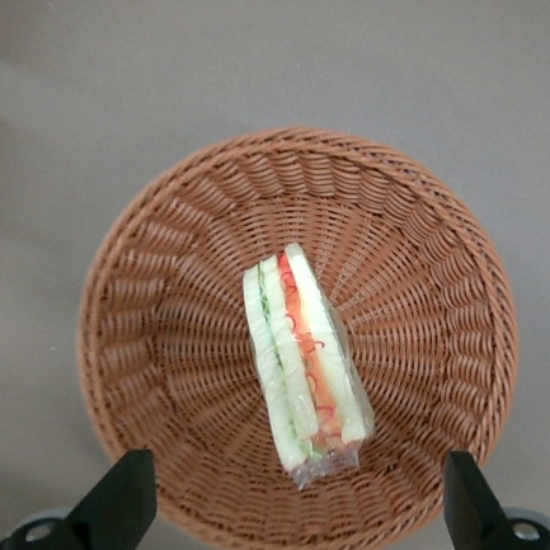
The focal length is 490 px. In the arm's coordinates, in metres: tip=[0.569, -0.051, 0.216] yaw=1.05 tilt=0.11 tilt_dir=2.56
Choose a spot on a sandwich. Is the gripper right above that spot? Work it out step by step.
Sandwich: at (302, 360)
Spot straight below the gripper: (315, 387)
Offset right in the picture: about -0.007 m
Offset up in the picture: about 0.013 m
Picture right, in the arm's axes = (cos(yaw), sin(yaw)) = (cos(1.05), sin(1.05)) = (0.498, 0.867)
Picture up, in the arm's axes = (-sin(yaw), cos(yaw)) = (-0.867, 0.498)
Move = offset right * picture right + offset up * picture up = -0.007 * (0.498, 0.867) + 0.013 * (-0.867, 0.498) = (-0.015, 0.000) m
Target = tip + move = (0.569, -0.051) + (-0.015, 0.000) = (0.554, -0.051) m
Length of the move = sqrt((-0.015)^2 + 0.000^2) = 0.015 m
Lined up (within 0.02 m)? 0.015 < 0.02, so yes
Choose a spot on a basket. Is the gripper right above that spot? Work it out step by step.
Basket: at (170, 244)
Spot straight below the gripper: (315, 387)
Offset right in the picture: about -0.104 m
Offset up in the picture: about 0.083 m
Picture right, in the arm's axes = (cos(yaw), sin(yaw)) = (cos(1.05), sin(1.05)) = (0.498, 0.867)
Picture up, in the arm's axes = (-sin(yaw), cos(yaw)) = (-0.867, 0.498)
Move = offset right * picture right + offset up * picture up = -0.104 * (0.498, 0.867) + 0.083 * (-0.867, 0.498) = (-0.124, -0.049) m
Target = tip + move = (0.569, -0.051) + (-0.124, -0.049) = (0.445, -0.100) m
Length of the move = sqrt((-0.124)^2 + (-0.049)^2) = 0.133 m
Lined up (within 0.02 m)? 0.133 >= 0.02, so no
